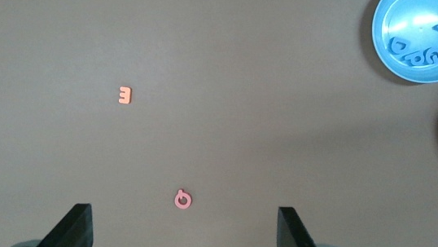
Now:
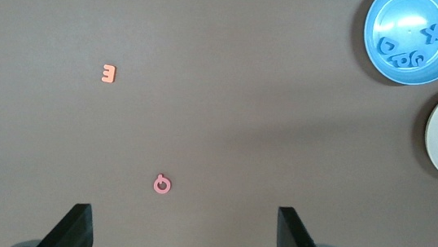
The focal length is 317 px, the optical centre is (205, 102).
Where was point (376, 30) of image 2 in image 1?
[385, 31]
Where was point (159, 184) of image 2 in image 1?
[180, 199]
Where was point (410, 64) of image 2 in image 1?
[425, 62]
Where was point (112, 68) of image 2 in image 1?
[128, 89]
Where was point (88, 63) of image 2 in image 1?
[105, 86]
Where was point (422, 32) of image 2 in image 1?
[434, 28]
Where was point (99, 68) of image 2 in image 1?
[116, 91]
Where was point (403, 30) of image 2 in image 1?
[414, 28]
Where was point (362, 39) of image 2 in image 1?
[371, 41]
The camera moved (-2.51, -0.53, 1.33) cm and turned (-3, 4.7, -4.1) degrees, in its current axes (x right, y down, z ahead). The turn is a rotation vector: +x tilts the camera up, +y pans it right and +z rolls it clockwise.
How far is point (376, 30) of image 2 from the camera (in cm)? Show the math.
Same point in image 1: (385, 31)
Lens distortion: small
With the camera's turn undone = (385, 31) rotated by (3, -4.7, 4.1) degrees = (359, 29)
Shift in x = 359 - 376 = -17 px
Pixels from centre = 359 - 205 = 154 px
Depth = (focal length * move right - pixels from centre * move ahead) / shift = (317 * (-2.51) - 154 * 1.33) / (-17) = (-795.67 - 204.82) / (-17) = -1000.49 / (-17) = 58.9 cm
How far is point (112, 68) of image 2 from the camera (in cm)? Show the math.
Same point in image 1: (128, 89)
Lens distortion: small
With the camera's turn undone = (128, 89) rotated by (3, -4.7, 4.1) degrees = (101, 65)
Shift in x = 101 - 112 = -11 px
Pixels from centre = 101 - 205 = -104 px
Depth = (focal length * move right - pixels from centre * move ahead) / shift = (317 * (-2.51) - (-104) * 1.33) / (-11) = (-795.67 - (-138.32)) / (-11) = -657.35 / (-11) = 59.8 cm
